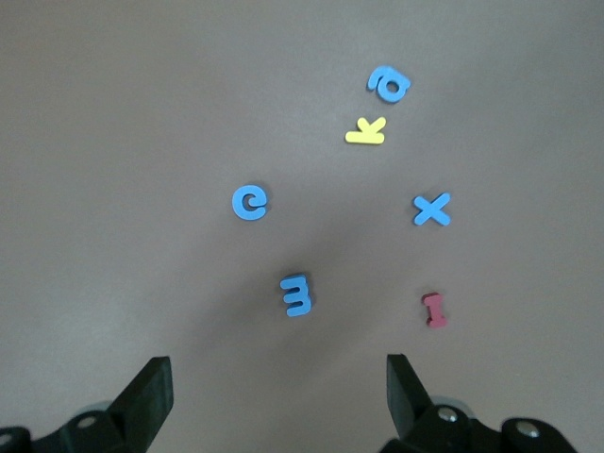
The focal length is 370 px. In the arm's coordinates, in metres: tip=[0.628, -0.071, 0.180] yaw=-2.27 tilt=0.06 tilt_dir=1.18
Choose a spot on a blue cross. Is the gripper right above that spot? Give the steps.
Blue cross: at (430, 209)
Spot straight below the gripper: (301, 266)
Offset right in the picture ~ 0.116 m
Offset up in the picture ~ 0.052 m
Picture right, in the arm's axes = (cos(yaw), sin(yaw)) = (cos(-2.27), sin(-2.27)) = (-0.644, -0.765)
Picture up, in the arm's axes = (-sin(yaw), cos(yaw)) = (0.765, -0.644)
Move = offset right * picture right + offset up * picture up = 0.116 * (-0.644, -0.765) + 0.052 * (0.765, -0.644) = (-0.035, -0.122) m
Goal = tip + move = (0.628, -0.071) + (-0.035, -0.122) = (0.593, -0.193) m
Distance to move = sqrt((-0.035)**2 + (-0.122)**2) = 0.127 m
Lined up (within 0.02 m)? 0.127 >= 0.02, so no
